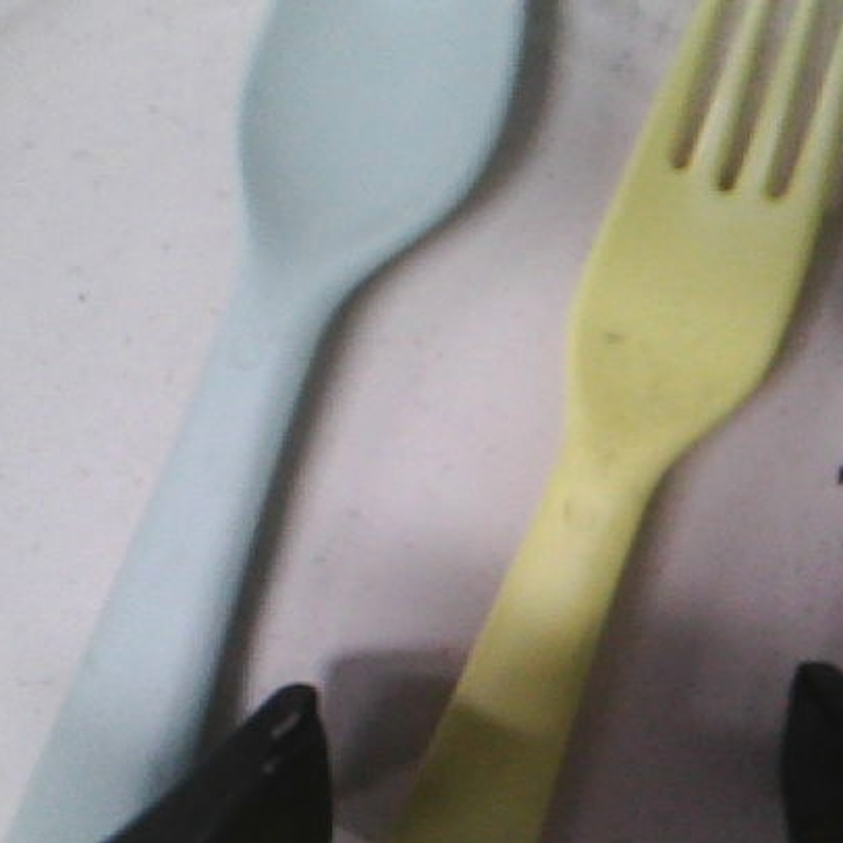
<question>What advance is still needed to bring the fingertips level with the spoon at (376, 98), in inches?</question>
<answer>1.0 inches.</answer>
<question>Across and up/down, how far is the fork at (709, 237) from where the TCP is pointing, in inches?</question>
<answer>Right: 0.6 inches, up: 2.2 inches.</answer>
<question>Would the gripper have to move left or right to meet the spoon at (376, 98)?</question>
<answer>Left.</answer>
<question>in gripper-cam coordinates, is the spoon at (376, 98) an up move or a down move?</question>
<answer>Up.</answer>
